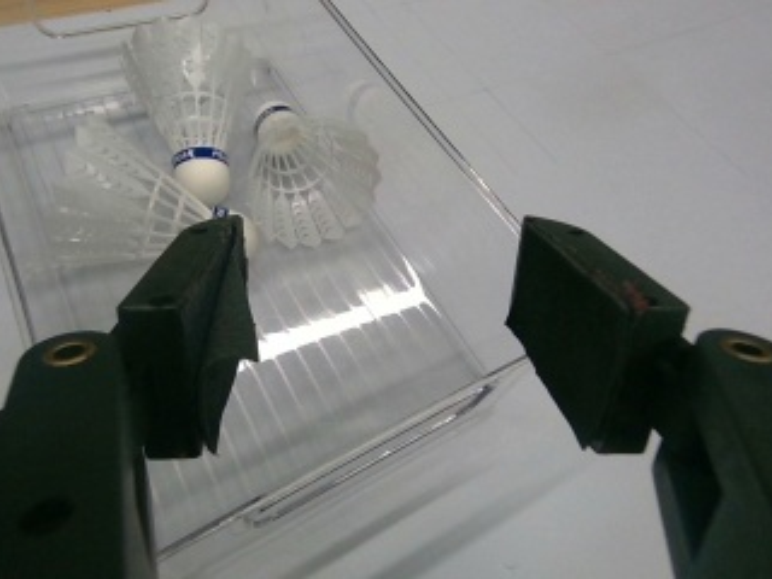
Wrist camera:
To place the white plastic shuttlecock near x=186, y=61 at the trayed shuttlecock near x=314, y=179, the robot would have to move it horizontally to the right in the image.
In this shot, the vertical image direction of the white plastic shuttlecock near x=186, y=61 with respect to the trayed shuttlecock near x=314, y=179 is up.
